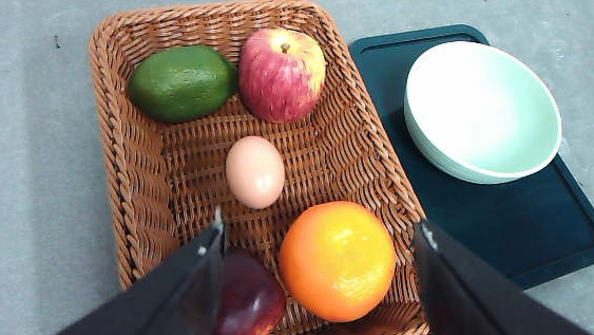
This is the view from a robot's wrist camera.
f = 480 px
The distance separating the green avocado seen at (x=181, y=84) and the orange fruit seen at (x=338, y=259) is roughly 17.3 centimetres.
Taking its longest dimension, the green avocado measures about 8.2 centimetres.
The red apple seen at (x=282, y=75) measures 6.6 centimetres across.
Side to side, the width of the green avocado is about 5.5 centimetres.
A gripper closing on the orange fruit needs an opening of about 7.4 centimetres.
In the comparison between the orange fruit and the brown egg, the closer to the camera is the orange fruit.
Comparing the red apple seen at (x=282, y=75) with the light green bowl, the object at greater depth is the light green bowl.
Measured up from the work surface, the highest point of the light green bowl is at 5.9 centimetres.
